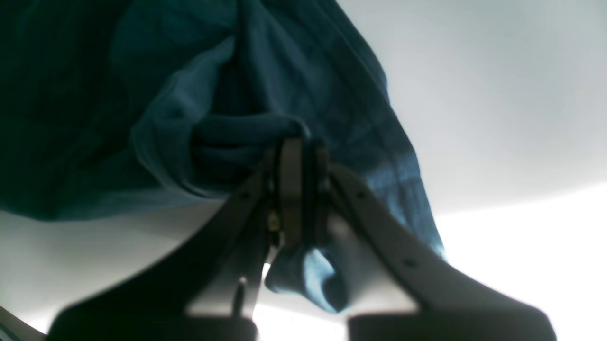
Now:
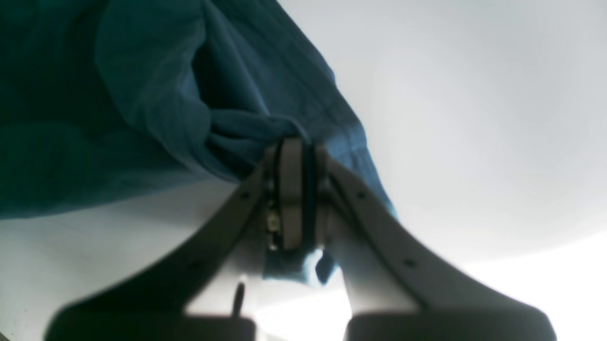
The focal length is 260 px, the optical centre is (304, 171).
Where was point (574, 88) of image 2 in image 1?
[597, 29]
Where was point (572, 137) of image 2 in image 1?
[592, 82]
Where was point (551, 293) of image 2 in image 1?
[560, 246]
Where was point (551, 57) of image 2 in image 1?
out of view
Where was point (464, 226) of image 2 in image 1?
[471, 176]
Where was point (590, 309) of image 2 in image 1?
[599, 262]
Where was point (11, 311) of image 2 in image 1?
out of view
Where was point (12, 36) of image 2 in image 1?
out of view
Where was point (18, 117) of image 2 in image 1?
out of view
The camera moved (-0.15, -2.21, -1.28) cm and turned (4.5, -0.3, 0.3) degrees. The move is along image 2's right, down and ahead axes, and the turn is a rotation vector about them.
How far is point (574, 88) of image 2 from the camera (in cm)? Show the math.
Same point in image 1: (597, 29)
Lens distortion: too large to triangulate
Depth by eye ≈ 18.9 cm
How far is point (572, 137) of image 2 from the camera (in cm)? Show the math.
Same point in image 1: (592, 82)
Lens distortion: too large to triangulate
Depth by eye ≈ 18.3 cm
